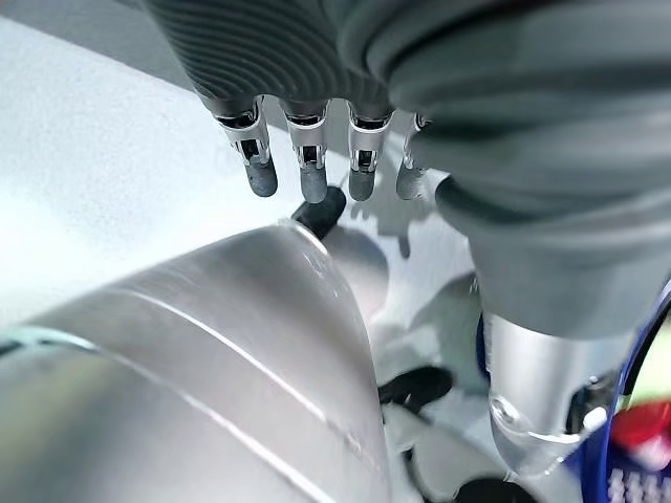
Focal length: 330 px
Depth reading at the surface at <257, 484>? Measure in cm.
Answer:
7.4
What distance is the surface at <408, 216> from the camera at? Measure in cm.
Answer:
64.1
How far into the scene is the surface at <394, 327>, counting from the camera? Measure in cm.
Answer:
66.8
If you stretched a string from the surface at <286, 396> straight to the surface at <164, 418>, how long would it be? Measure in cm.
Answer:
3.5
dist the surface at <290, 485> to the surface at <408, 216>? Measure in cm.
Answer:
60.0
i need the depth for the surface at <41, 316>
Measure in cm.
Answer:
8.1
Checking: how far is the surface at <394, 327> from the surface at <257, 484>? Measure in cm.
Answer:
61.0
